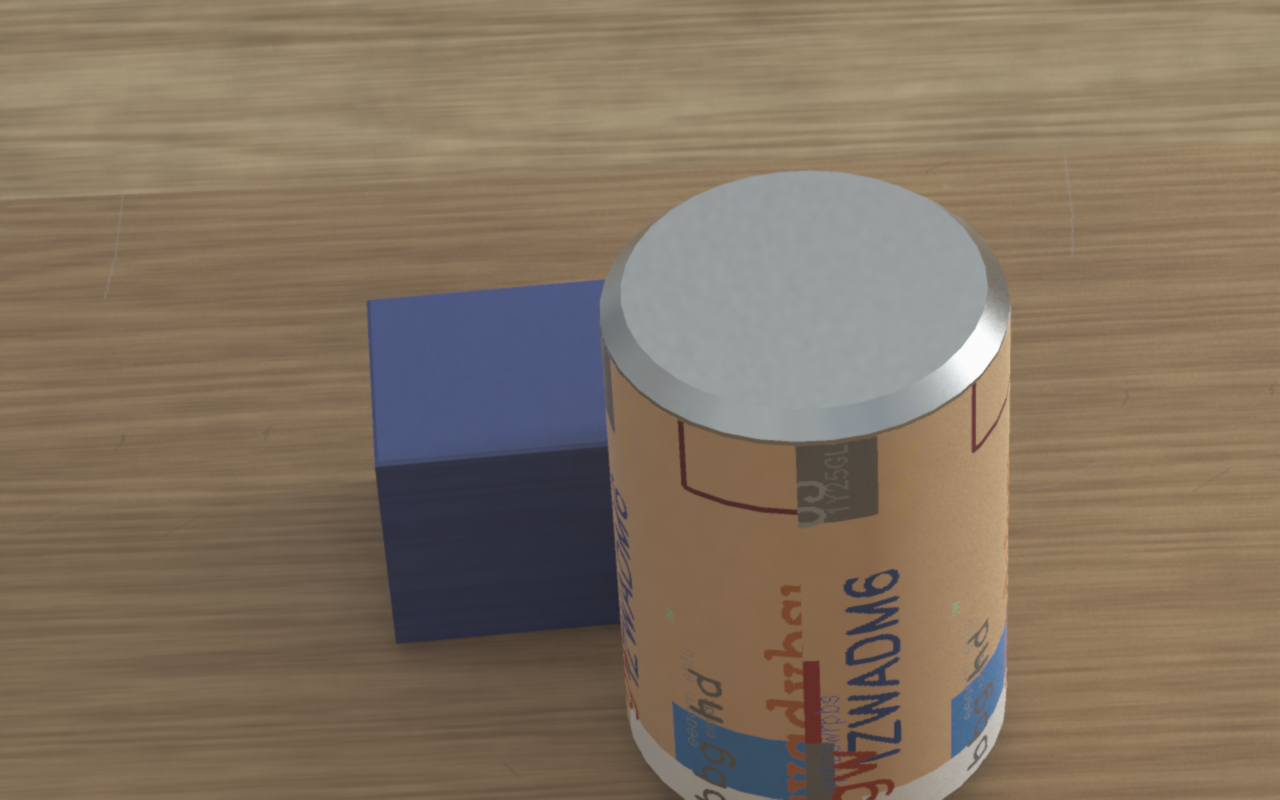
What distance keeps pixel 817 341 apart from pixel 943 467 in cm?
3.2

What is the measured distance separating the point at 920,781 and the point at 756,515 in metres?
0.080

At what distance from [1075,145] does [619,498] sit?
1291 mm

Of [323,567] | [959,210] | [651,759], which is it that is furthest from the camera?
[959,210]

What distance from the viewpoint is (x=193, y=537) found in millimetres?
903

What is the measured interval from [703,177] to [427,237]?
64 mm

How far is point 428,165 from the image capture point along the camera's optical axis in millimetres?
2082

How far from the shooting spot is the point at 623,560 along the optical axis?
32.04 inches

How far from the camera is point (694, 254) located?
0.792 metres

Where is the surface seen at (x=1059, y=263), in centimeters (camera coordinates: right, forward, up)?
(9.2, 95.5, 3.0)

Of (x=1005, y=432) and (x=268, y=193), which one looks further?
(x=268, y=193)

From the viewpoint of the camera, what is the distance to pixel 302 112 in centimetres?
211.7

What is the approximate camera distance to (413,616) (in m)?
0.872

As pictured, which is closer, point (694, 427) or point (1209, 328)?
point (694, 427)

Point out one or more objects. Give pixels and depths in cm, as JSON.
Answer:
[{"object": "can", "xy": [810, 490], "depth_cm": 76.7}]

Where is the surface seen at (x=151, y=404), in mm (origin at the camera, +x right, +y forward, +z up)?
(-105, 935, -1)

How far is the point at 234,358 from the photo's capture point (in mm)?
945

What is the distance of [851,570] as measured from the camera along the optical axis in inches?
30.75
